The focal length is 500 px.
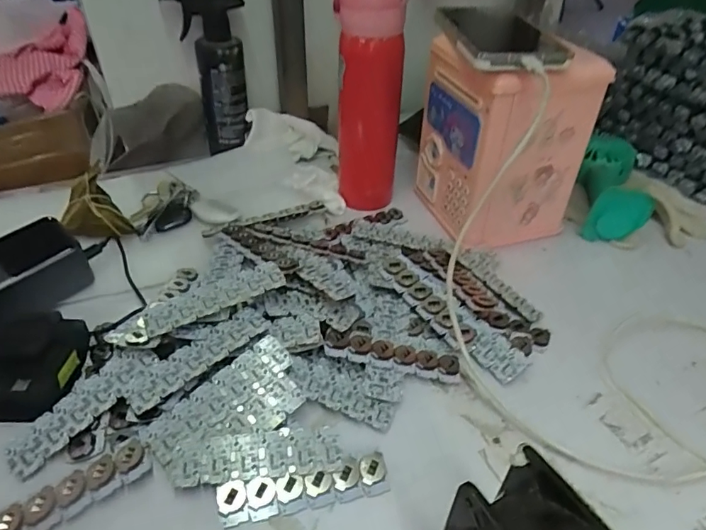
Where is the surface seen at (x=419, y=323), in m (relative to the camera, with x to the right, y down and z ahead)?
(0.058, 0.050, 0.433)

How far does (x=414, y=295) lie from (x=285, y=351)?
130mm

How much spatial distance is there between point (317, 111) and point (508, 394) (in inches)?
19.32

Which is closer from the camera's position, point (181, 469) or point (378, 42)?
point (181, 469)

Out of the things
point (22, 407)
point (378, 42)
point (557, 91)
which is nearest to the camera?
point (22, 407)

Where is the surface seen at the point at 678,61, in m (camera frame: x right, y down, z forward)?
(0.388, -0.243, 0.602)

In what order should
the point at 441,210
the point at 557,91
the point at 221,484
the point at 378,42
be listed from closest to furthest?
the point at 221,484 → the point at 557,91 → the point at 378,42 → the point at 441,210

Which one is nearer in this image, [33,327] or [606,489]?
[606,489]

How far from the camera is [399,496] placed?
12.80 inches

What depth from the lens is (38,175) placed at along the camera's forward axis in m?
0.62

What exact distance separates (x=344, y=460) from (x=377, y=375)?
0.239ft

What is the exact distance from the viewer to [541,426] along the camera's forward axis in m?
0.37

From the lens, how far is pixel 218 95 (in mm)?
608

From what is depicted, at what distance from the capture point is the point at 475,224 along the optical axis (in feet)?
1.65

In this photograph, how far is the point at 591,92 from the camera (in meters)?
0.45

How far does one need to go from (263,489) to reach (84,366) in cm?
17.5

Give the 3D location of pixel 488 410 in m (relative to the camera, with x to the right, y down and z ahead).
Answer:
(0.101, 0.109, 0.377)

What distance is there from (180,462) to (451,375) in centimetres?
20.4

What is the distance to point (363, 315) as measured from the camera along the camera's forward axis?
437mm

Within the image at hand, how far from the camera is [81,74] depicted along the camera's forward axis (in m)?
0.69

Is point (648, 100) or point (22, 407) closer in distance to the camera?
point (22, 407)

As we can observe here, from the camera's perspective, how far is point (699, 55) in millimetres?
575

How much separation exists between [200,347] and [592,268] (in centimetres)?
38.9
